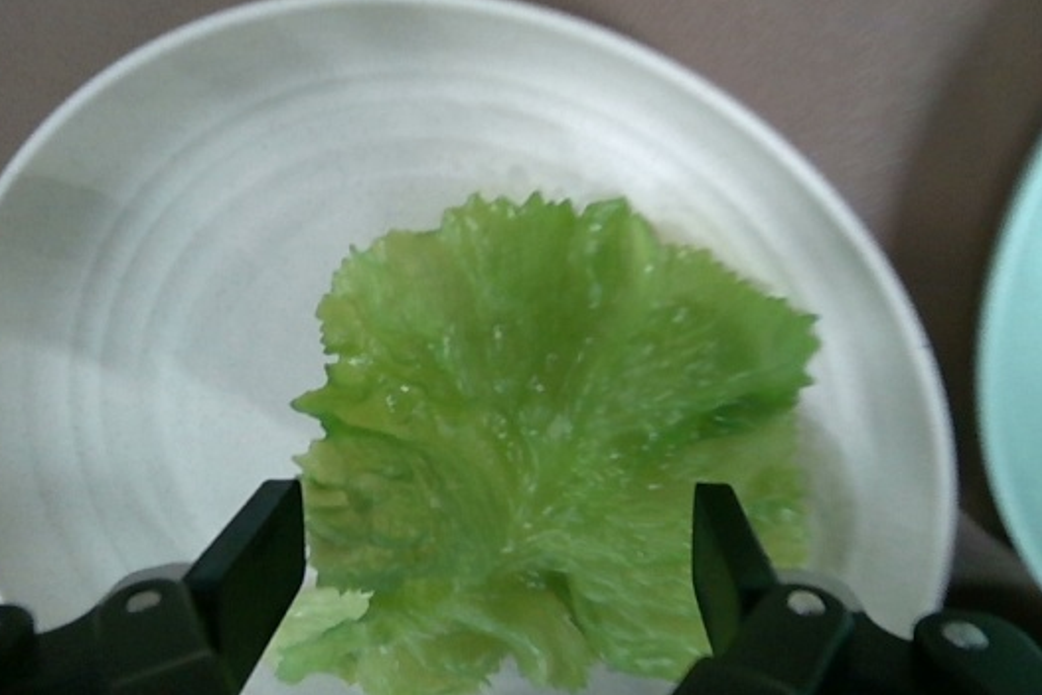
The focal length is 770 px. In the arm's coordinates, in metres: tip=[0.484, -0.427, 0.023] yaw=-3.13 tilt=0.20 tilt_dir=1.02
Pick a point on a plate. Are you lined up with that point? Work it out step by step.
Plate: at (123, 259)
Where the gripper would land: (496, 534)
Gap right in the picture ≈ -0.087 m
Gap up in the picture ≈ 0.056 m
Picture right, in the arm's axes = (cos(yaw), sin(yaw)) = (cos(-3.13), sin(-3.13)) = (-1.000, -0.012)
Picture up, in the arm's axes = (-sin(yaw), cos(yaw)) = (0.012, -1.000)
Move = gap right * picture right + gap up * picture up = -0.087 * (-1.000, -0.012) + 0.056 * (0.012, -1.000) = (0.088, -0.055) m
Target = tip + move = (0.484, -0.427) + (0.088, -0.055) = (0.572, -0.482) m
Distance to move = sqrt(0.088^2 + (-0.055)^2) = 0.104 m
Lined up (within 0.02 m)? 0.104 >= 0.02, so no
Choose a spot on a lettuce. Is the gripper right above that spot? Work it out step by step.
Lettuce: at (549, 445)
Where the gripper would land: (496, 534)
Gap right in the picture ≈ 0.012 m
Gap up in the picture ≈ 0.023 m
Picture right, in the arm's axes = (cos(yaw), sin(yaw)) = (cos(-3.13), sin(-3.13)) = (-1.000, -0.012)
Picture up, in the arm's axes = (-sin(yaw), cos(yaw)) = (0.012, -1.000)
Move = gap right * picture right + gap up * picture up = 0.012 * (-1.000, -0.012) + 0.023 * (0.012, -1.000) = (-0.012, -0.023) m
Target = tip + move = (0.484, -0.427) + (-0.012, -0.023) = (0.472, -0.450) m
Distance to move = sqrt((-0.012)^2 + (-0.023)^2) = 0.026 m
Lined up (within 0.02 m)? 0.026 >= 0.02, so no
